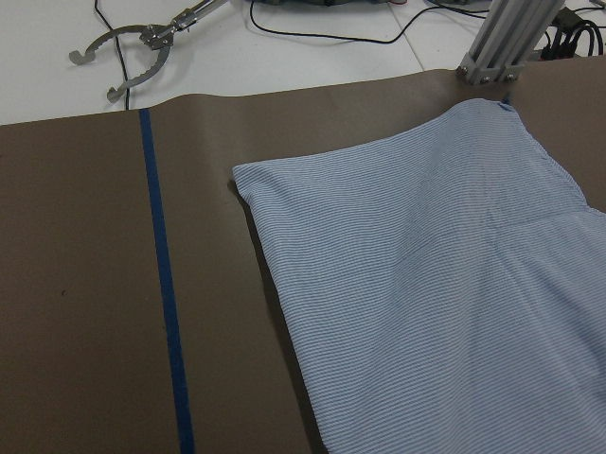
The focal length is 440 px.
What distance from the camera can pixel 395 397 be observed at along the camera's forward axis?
0.341m

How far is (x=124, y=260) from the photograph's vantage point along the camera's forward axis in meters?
0.373

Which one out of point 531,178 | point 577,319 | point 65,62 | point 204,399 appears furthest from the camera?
point 65,62

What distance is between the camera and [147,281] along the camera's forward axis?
0.367 meters

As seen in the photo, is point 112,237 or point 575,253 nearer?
point 112,237

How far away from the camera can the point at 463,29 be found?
0.737 meters

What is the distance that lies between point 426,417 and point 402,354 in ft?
0.162

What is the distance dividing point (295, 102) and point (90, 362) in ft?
1.047

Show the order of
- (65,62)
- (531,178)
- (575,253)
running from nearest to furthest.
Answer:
(575,253) < (531,178) < (65,62)

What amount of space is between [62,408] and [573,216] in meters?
0.482

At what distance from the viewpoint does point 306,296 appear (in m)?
0.373

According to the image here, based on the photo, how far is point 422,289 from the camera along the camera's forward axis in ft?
1.269

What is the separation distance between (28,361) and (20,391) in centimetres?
2.1

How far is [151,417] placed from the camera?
1.043 ft

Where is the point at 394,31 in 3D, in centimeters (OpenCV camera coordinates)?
(14.8, -32.3, 71.6)

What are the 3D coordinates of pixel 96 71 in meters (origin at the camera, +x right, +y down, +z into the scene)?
(-0.287, -0.219, 0.607)

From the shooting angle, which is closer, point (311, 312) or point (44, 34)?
point (311, 312)

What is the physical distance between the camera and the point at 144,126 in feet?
1.453

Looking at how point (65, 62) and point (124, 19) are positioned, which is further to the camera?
point (124, 19)

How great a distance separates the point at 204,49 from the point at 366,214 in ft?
1.313

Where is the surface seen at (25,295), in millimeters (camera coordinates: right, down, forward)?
(-223, 53, 351)

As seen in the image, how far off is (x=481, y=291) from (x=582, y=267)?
0.110 m

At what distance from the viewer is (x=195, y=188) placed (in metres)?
0.414
